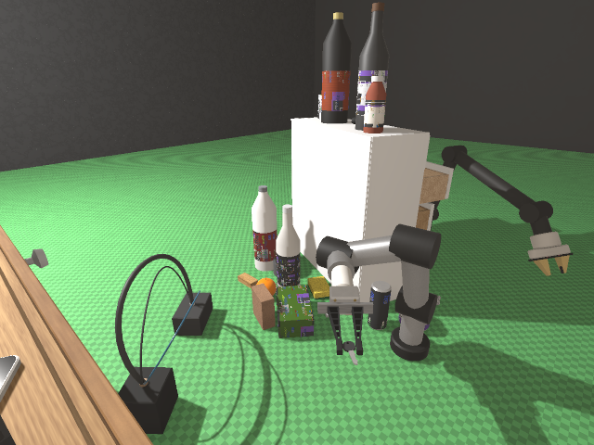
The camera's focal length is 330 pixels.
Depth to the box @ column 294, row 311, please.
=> 35.4 in
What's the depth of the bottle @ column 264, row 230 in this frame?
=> 44.9 in
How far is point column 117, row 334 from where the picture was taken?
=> 23.5 in
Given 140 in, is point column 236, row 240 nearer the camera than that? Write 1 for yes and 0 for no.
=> 1
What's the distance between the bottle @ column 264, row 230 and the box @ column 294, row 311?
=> 13.5 in
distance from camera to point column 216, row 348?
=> 33.7 in
